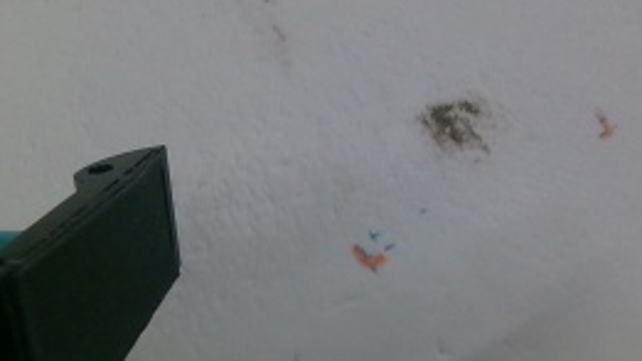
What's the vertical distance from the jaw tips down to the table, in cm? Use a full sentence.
The tool tip's height over the table is 3.7 centimeters.

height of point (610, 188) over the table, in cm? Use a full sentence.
Point (610, 188) is 0.0 centimeters above the table.

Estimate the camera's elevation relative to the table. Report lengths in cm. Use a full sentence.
The lens's height over the table is 13.1 centimeters.

